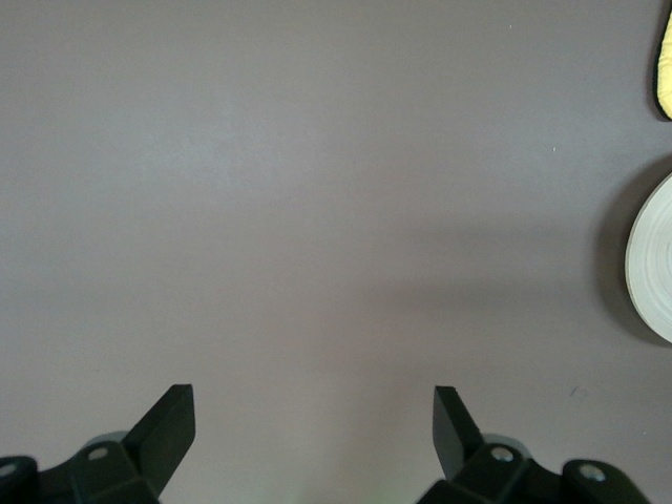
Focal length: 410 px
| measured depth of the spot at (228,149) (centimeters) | 59.2 |
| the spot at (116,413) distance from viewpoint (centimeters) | 66.6 |
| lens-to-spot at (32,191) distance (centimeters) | 60.8 |
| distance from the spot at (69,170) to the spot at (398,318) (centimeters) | 54.2 |
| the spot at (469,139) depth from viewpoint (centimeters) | 58.3 |
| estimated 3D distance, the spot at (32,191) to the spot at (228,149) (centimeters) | 30.8 |
